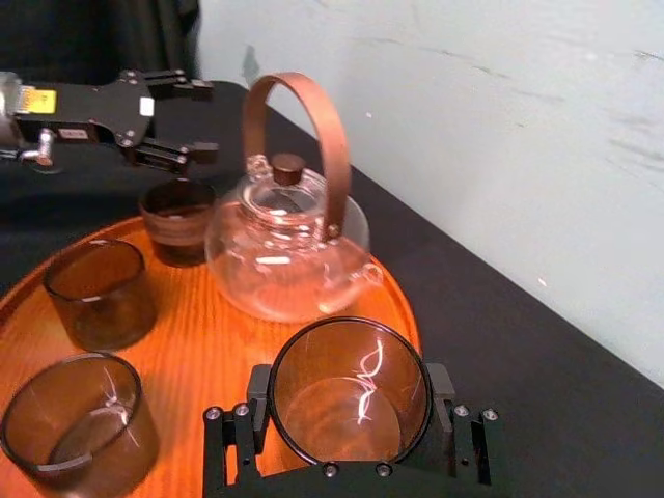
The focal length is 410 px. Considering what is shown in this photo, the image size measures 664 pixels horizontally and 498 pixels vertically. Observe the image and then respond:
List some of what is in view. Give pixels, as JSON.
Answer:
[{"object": "glass", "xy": [351, 398]}]

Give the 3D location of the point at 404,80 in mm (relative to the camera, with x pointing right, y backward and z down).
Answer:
(81, -473, -204)

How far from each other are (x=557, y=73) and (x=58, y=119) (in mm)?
404

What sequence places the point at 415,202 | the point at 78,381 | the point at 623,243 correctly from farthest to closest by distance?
the point at 415,202 > the point at 623,243 > the point at 78,381

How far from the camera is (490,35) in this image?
372 mm

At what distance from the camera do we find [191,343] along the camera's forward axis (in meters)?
0.324

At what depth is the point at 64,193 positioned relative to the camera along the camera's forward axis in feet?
1.555

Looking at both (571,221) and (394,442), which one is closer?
(394,442)

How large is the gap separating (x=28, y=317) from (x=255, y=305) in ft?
0.601

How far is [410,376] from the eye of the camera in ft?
0.596

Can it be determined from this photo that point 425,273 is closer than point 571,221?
No

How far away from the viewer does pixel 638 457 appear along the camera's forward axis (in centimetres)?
28.9

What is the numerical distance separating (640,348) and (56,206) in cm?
59.9

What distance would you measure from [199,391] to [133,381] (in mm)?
64

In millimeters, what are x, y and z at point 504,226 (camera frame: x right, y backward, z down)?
(176, -421, -30)

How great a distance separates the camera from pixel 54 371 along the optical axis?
23.0 centimetres

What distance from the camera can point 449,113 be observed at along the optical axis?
0.435 metres

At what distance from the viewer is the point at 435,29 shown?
419mm
